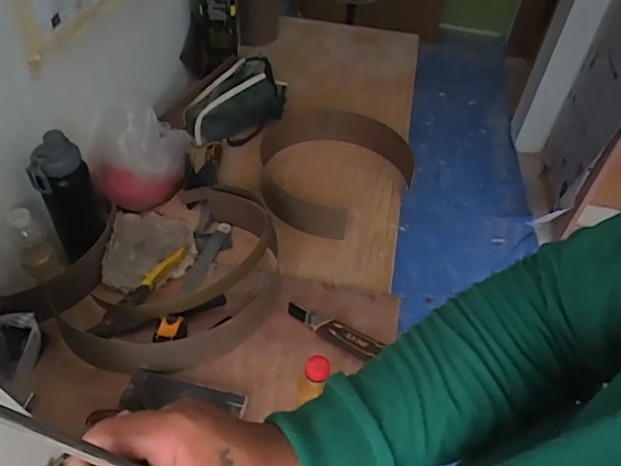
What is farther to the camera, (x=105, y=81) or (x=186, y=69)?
(x=186, y=69)

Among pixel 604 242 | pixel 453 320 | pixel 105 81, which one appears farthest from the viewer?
pixel 105 81

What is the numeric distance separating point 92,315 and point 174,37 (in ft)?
2.37

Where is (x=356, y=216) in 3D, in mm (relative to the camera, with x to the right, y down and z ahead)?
(92, -32, 1035)

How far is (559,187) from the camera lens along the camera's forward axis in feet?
5.91

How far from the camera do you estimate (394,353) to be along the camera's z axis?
34.7 cm

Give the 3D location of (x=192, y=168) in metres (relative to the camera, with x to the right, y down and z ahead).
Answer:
(-0.259, -0.141, 1.133)

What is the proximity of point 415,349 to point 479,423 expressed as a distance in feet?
0.20

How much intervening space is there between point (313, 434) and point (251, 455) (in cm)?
4.2

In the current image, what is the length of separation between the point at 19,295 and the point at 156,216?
302mm

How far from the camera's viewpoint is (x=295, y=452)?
0.971 feet

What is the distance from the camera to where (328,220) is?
1005 mm

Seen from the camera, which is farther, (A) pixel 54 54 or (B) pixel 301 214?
(B) pixel 301 214

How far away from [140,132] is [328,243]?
0.41 m

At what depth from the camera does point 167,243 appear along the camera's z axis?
3.245 ft

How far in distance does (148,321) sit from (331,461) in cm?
60.6

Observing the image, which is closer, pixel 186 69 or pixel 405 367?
pixel 405 367

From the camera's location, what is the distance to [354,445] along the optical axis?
0.997 feet

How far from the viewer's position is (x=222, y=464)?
0.883 ft

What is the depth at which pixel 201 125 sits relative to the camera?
3.887 feet

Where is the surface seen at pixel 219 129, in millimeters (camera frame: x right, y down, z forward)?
(-214, -244, 1222)

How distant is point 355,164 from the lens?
1173mm

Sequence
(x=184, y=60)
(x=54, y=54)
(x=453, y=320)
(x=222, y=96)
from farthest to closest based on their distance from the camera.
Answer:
(x=184, y=60) → (x=222, y=96) → (x=54, y=54) → (x=453, y=320)
